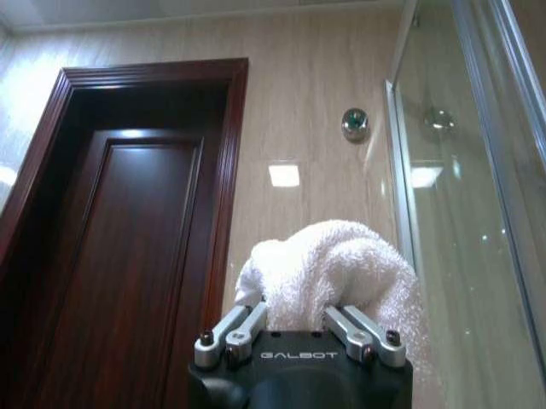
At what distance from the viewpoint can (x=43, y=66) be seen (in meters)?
1.17

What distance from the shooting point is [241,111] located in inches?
36.90

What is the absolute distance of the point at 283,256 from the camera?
170mm

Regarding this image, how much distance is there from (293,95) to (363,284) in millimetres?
841

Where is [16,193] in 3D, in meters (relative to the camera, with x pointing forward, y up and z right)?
(0.918, 0.033, -0.860)

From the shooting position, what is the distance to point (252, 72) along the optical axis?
39.42 inches

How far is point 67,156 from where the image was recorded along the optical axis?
1.05 meters

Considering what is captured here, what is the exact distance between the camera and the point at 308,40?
1018 millimetres

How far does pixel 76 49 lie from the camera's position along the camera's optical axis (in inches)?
46.58

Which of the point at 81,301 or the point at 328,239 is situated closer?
the point at 328,239

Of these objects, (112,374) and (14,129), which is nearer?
(112,374)

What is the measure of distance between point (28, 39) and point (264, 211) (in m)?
1.30

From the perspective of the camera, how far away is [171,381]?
2.535 feet

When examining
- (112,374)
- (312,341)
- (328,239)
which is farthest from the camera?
(112,374)

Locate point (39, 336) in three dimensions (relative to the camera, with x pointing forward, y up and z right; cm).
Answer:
(86.7, -30.4, -74.2)

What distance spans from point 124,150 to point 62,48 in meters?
0.49

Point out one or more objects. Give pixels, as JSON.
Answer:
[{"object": "glass shower enclosure", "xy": [465, 213]}]

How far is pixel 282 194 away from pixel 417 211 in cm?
35.8
